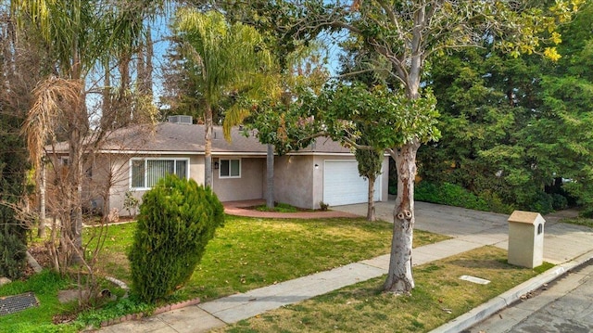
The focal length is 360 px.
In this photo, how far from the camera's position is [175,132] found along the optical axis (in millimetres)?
16859

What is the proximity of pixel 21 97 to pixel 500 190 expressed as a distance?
18.1 meters

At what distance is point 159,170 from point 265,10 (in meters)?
9.36

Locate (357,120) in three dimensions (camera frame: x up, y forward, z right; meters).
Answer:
(0.73, 5.74, 0.96)

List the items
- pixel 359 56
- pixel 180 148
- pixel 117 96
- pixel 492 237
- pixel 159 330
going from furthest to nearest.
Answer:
pixel 180 148 > pixel 492 237 > pixel 359 56 > pixel 117 96 > pixel 159 330

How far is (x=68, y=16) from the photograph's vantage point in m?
6.27

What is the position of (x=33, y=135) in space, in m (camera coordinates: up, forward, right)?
(0.40, 4.75, -3.43)

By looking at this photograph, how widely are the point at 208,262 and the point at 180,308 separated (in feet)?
7.59

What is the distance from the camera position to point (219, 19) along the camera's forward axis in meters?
11.5

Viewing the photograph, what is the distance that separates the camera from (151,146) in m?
13.5

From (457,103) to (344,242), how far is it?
1149 cm

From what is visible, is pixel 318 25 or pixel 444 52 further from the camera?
pixel 444 52

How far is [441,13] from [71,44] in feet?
21.8

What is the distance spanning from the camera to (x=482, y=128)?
17.1 m

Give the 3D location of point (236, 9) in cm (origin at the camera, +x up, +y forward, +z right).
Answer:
(293, 681, -112)

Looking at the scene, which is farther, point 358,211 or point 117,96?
point 358,211

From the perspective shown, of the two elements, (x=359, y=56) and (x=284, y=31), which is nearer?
(x=284, y=31)

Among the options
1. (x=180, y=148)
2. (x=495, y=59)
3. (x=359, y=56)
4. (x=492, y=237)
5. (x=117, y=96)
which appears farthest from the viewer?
(x=495, y=59)

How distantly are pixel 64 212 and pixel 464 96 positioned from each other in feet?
56.0

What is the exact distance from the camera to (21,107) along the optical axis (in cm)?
621

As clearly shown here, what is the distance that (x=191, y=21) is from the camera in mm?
11117

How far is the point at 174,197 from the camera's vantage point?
524 cm

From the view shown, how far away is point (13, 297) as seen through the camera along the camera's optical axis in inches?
230
